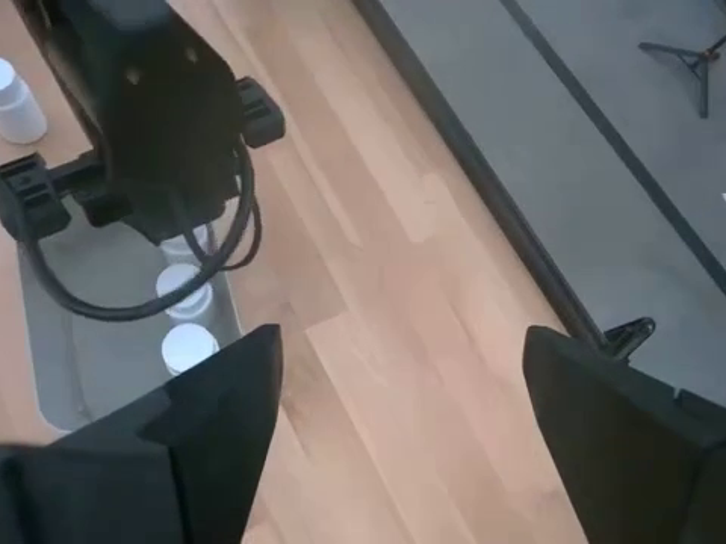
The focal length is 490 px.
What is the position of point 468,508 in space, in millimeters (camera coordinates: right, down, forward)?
(93, 211, 434)

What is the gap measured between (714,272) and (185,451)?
6.858ft

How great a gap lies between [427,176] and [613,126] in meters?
1.649

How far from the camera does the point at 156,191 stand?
0.804ft

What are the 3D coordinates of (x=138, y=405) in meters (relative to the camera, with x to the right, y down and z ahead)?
(-0.031, 0.019, 0.068)

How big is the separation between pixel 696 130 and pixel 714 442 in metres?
2.375

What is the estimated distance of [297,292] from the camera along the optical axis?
1.537ft

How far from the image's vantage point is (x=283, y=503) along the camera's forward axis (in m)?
0.404

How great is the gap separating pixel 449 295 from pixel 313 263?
0.142 m

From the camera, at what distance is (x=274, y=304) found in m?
0.460

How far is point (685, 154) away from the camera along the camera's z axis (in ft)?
6.200

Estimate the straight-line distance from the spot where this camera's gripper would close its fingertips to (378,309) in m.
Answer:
0.371

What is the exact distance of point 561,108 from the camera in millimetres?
1834

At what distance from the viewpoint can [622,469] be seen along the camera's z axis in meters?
0.074

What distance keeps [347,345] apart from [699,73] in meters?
2.289

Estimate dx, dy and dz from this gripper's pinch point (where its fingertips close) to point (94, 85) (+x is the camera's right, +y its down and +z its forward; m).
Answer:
(-0.114, -0.090, 0.078)

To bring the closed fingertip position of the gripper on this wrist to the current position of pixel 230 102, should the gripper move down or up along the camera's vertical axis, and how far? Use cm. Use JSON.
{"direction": "up", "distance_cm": 9.7}

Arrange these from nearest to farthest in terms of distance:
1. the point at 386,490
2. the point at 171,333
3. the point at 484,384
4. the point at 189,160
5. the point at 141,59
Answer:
1. the point at 141,59
2. the point at 189,160
3. the point at 171,333
4. the point at 386,490
5. the point at 484,384

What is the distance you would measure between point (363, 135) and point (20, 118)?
1.072 feet

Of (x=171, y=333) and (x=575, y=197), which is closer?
(x=171, y=333)

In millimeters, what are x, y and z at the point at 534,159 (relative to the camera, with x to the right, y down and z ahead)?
(603, -396, 1715)

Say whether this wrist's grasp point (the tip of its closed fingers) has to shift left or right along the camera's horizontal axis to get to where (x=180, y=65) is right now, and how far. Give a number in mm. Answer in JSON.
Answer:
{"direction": "left", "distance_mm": 85}

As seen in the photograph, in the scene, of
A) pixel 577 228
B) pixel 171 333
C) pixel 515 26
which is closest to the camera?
pixel 171 333

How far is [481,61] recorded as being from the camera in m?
1.827

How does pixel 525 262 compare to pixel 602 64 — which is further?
pixel 602 64

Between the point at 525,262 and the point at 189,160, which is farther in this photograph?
the point at 525,262

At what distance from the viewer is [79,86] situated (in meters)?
0.194
